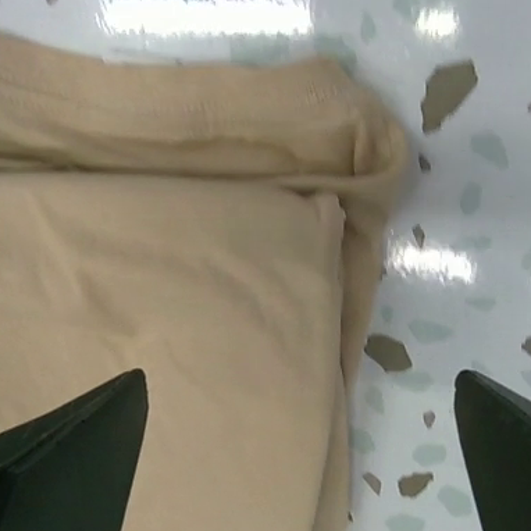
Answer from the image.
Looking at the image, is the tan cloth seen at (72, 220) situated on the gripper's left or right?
Left
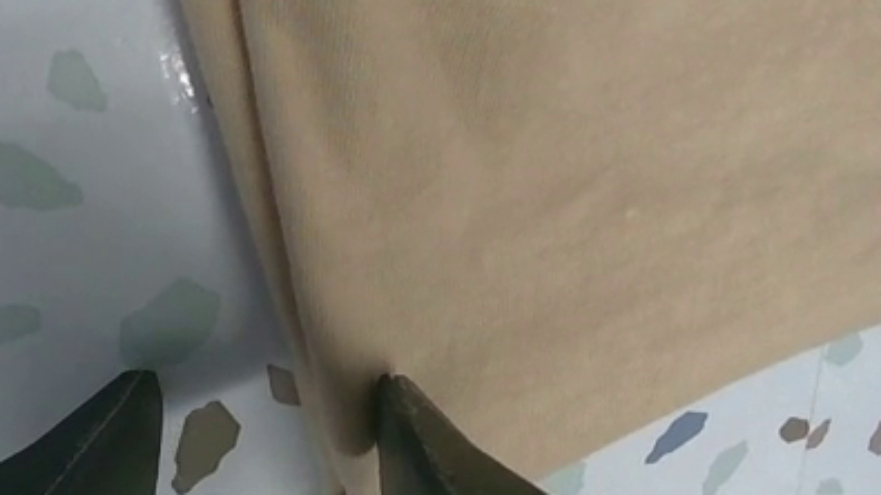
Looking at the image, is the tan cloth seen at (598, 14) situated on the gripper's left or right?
Right
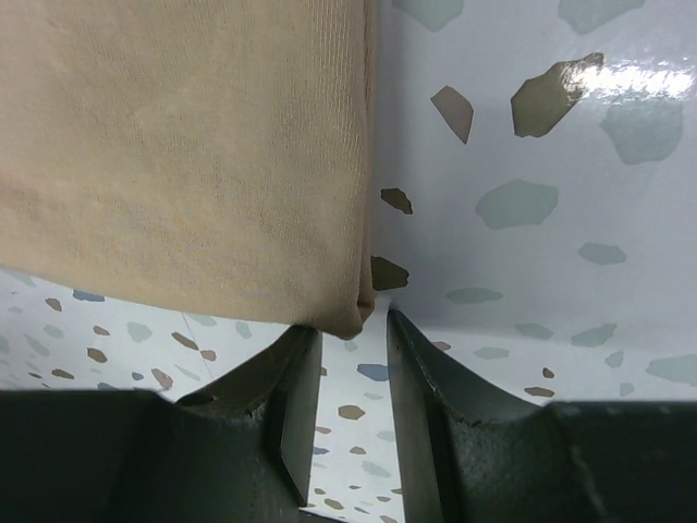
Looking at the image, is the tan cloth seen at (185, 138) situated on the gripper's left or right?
Left
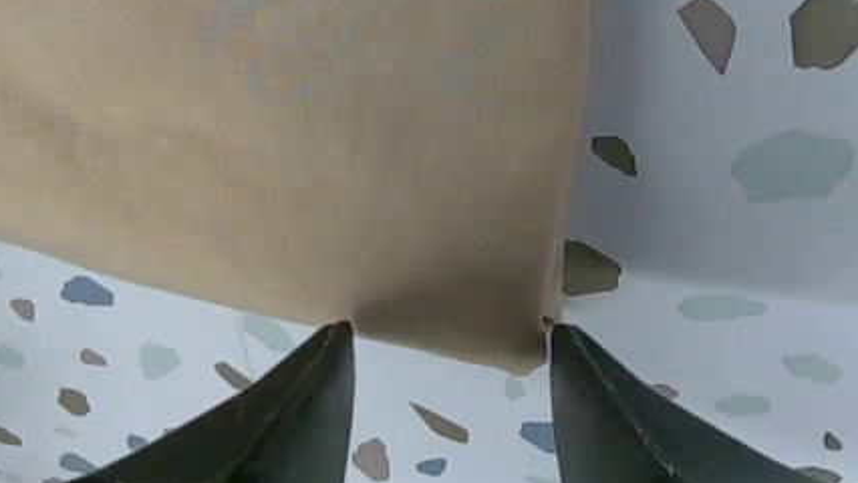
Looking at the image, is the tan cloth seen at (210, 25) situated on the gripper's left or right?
Left
